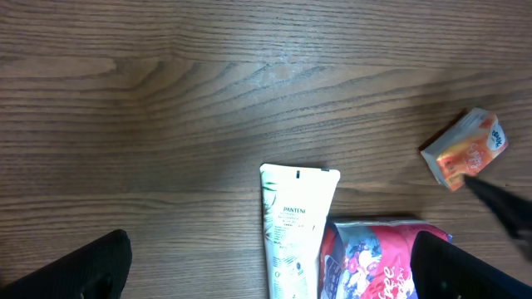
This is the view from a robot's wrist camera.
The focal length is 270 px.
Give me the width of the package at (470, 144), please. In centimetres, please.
About 5.0cm.
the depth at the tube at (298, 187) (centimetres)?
Close to 25.8cm.
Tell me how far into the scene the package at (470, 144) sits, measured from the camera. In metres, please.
The camera is 0.262m from the package at (470, 144).
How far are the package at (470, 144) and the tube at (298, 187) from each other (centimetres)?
It's about 17.4cm.
